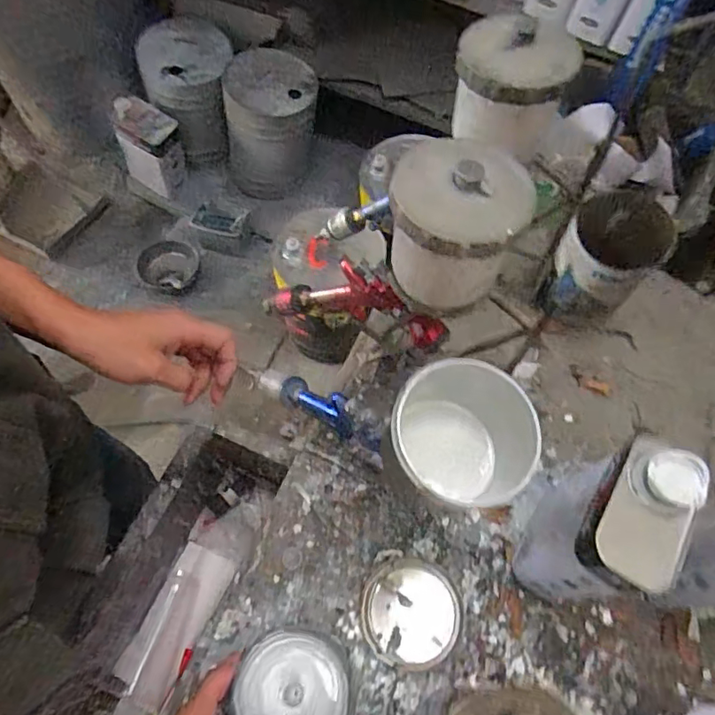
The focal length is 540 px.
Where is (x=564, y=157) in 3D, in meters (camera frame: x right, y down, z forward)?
(0.195, -0.188, 0.505)

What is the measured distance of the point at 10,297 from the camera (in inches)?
15.47

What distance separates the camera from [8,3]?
142.1 cm

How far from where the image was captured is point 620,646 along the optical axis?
520 mm

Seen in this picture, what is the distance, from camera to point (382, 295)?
1.778 feet

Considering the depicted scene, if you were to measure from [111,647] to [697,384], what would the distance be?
75.7 centimetres

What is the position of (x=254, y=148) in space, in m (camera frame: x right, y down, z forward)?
(-0.312, -0.633, 1.621)

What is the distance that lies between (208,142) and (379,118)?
0.53 meters

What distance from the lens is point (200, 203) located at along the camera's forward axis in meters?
1.63

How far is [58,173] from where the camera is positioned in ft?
5.60

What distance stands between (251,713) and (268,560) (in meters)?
0.13

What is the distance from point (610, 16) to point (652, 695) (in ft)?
4.37

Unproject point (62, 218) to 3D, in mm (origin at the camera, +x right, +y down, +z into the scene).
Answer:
(-956, -452, 1737)

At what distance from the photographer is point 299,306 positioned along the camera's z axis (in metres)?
0.66

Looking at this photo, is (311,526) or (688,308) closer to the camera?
(311,526)

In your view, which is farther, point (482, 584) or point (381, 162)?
point (381, 162)

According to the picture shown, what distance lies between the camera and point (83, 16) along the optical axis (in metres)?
1.45

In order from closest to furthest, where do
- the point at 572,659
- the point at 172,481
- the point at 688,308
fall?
the point at 572,659, the point at 172,481, the point at 688,308

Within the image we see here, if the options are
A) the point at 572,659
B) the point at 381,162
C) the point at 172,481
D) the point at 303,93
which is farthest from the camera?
the point at 303,93

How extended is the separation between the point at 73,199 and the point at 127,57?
48.3 cm

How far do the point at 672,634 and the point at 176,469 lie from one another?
551mm

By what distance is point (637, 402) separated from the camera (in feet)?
2.08

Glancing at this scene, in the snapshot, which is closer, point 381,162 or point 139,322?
point 139,322
